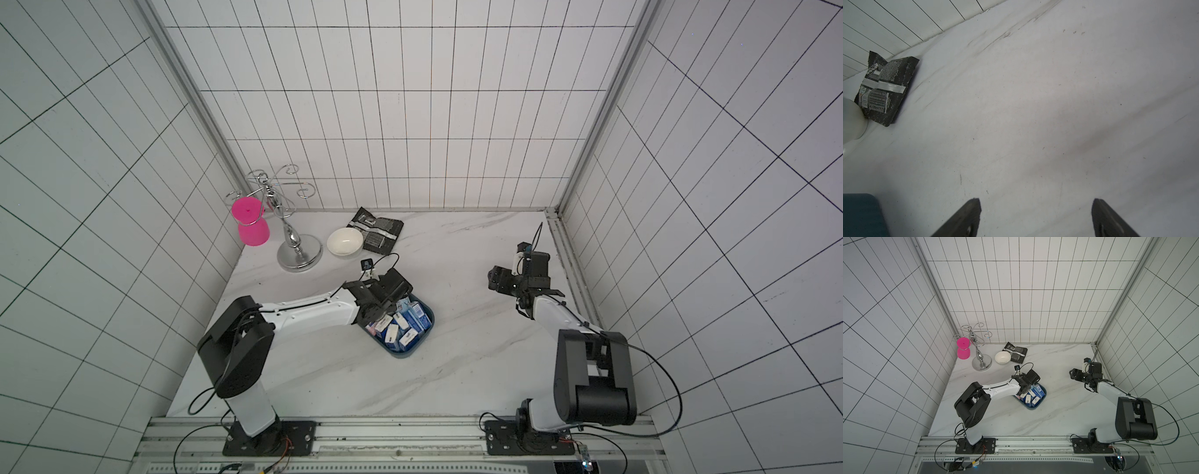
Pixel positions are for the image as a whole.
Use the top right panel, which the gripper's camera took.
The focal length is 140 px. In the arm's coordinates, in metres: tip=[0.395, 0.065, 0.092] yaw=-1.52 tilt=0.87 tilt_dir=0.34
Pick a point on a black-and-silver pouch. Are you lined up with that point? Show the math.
Black-and-silver pouch: at (886, 87)
Going straight down, the gripper lands at: (1057, 197)
Offset right in the picture ≈ -0.386 m
Offset up in the picture ≈ 0.205 m
Picture right, in the arm's axes = (cos(yaw), sin(yaw)) = (cos(-1.52), sin(-1.52)) = (0.051, -0.999)
Picture up, in the arm's axes = (-sin(yaw), cos(yaw)) = (0.999, 0.051)
Move = offset right × picture right + offset up × picture up = -0.386 × (0.051, -0.999) + 0.205 × (0.999, 0.051) = (0.185, 0.396) m
New position = tip + move = (0.395, 0.065) + (0.185, 0.396) = (0.580, 0.461) m
Length of the move = √(0.185² + 0.396²) = 0.437 m
Lined up (within 0.02 m)? 0.437 ≥ 0.02, so no
